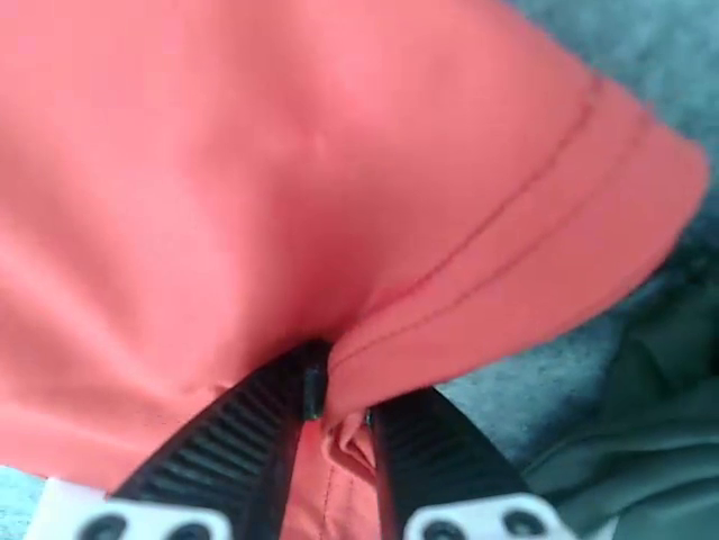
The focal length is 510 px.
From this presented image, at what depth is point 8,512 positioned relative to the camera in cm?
21.2
